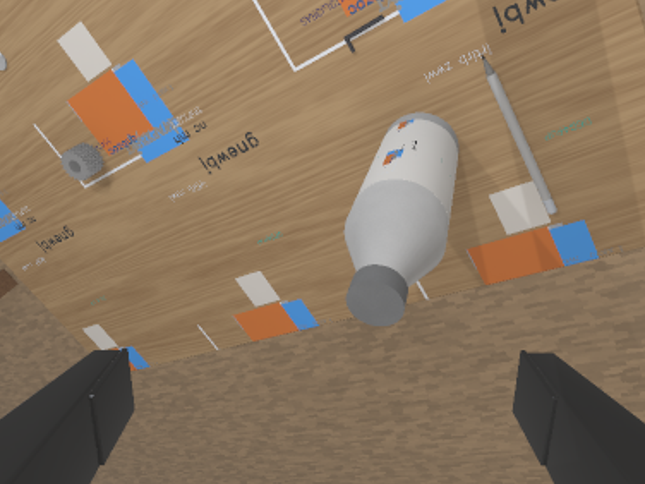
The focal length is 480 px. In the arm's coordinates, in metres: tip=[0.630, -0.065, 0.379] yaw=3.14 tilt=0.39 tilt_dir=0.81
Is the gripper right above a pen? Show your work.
Pen: at (518, 136)
Going straight down, the gripper lands at: (435, 64)
Gap right in the image ~ 0.068 m
Gap up in the image ~ -0.046 m
Image right, in the arm's axes = (cos(yaw), sin(yaw)) = (cos(3.14), sin(3.14)) = (-1.000, 0.002)
Image up, in the arm's axes = (-sin(yaw), cos(yaw)) = (-0.002, -1.000)
Move = gap right * image right + gap up * image up = 0.068 * (-1.000, 0.002) + (-0.046) * (-0.002, -1.000) = (-0.068, 0.046) m
New position = tip + move = (0.630, -0.065) + (-0.068, 0.046) = (0.562, -0.019) m
Distance to move = sqrt((-0.068)**2 + 0.046**2) = 0.082 m
Lined up (within 0.02 m)? 0.082 >= 0.02, so no
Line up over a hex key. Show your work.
Hex key: at (361, 30)
Going straight down, the gripper lands at: (435, 64)
Gap right in the image ~ -0.057 m
Gap up in the image ~ 0.021 m
Image right, in the arm's axes = (cos(yaw), sin(yaw)) = (cos(3.14), sin(3.14)) = (-1.000, 0.002)
Image up, in the arm's axes = (-sin(yaw), cos(yaw)) = (-0.002, -1.000)
Move = gap right * image right + gap up * image up = -0.057 * (-1.000, 0.002) + 0.021 * (-0.002, -1.000) = (0.057, -0.021) m
New position = tip + move = (0.630, -0.065) + (0.057, -0.021) = (0.687, -0.086) m
Distance to move = sqrt(0.057**2 + (-0.021)**2) = 0.061 m
Lined up to begin with (within 0.02 m)? 0.061 >= 0.02, so no
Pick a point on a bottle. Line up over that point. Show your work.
Bottle: at (400, 217)
Going straight down, the gripper lands at: (435, 64)
Gap right in the image ~ 0.000 m
Gap up in the image ~ -0.045 m
Image right, in the arm's axes = (cos(yaw), sin(yaw)) = (cos(3.14), sin(3.14)) = (-1.000, 0.002)
Image up, in the arm's axes = (-sin(yaw), cos(yaw)) = (-0.002, -1.000)
Move = gap right * image right + gap up * image up = 0.000 * (-1.000, 0.002) + (-0.045) * (-0.002, -1.000) = (0.000, 0.045) m
New position = tip + move = (0.630, -0.065) + (0.000, 0.045) = (0.630, -0.020) m
Distance to move = sqrt(0.000**2 + 0.045**2) = 0.045 m
Lined up to begin with (within 0.02 m)? 0.045 >= 0.02, so no
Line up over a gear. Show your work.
Gear: at (81, 162)
Going straight down, the gripper lands at: (435, 64)
Gap right in the image ~ -0.330 m
Gap up in the image ~ -0.121 m
Image right, in the arm's axes = (cos(yaw), sin(yaw)) = (cos(3.14), sin(3.14)) = (-1.000, 0.002)
Image up, in the arm's axes = (-sin(yaw), cos(yaw)) = (-0.002, -1.000)
Move = gap right * image right + gap up * image up = -0.330 * (-1.000, 0.002) + (-0.121) * (-0.002, -1.000) = (0.330, 0.120) m
New position = tip + move = (0.630, -0.065) + (0.330, 0.120) = (0.960, 0.055) m
Distance to move = sqrt(0.330**2 + 0.120**2) = 0.351 m
Lined up to begin with (within 0.02 m)? 0.351 >= 0.02, so no
